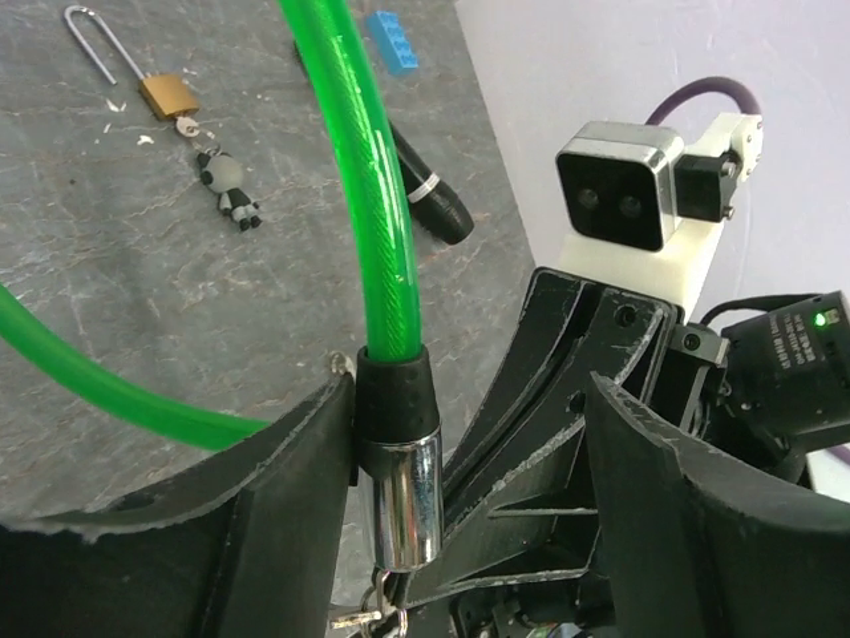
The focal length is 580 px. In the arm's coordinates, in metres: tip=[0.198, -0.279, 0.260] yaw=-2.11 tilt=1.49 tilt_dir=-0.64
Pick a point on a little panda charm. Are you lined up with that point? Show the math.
Little panda charm: pixel (221, 169)
Going straight down, the gripper lands at: (70, 523)
Offset right in the image: about 0.005 m
Offset up in the image: about 0.233 m
Image right, in the arm's axes = (cos(yaw), sin(yaw)) = (cos(-2.11), sin(-2.11)) = (-0.513, -0.858)
Image up, in the arm's axes = (-sin(yaw), cos(yaw)) = (0.858, -0.513)
Move = offset right * image right + offset up * image up = 0.005 * (-0.513, -0.858) + 0.233 * (0.858, -0.513) = (0.197, -0.124) m
Goal = tip + move = (0.198, -0.279) + (0.197, -0.124) = (0.395, -0.403) m
Distance to move = sqrt(0.197^2 + (-0.124)^2) = 0.233 m
Lined up (within 0.02 m)? 0.233 >= 0.02, so no
